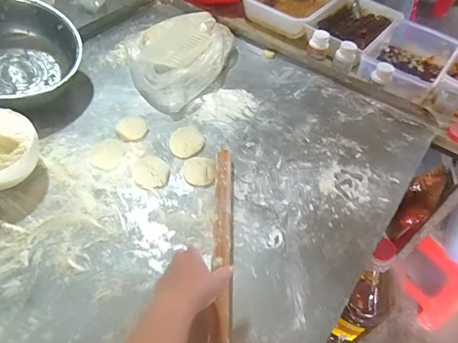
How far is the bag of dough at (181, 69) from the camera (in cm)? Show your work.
Opposite edges: (141, 96), (227, 27)
Physical size: about 27.2 cm
Size in pixels = sqrt((227 - 141)^2 + (96 - 27)^2) = 110 px
Focal length: about 370 px
Depth = focal length * physical size / size in pixels = 370 * 27.2 / 110 = 91.5 cm
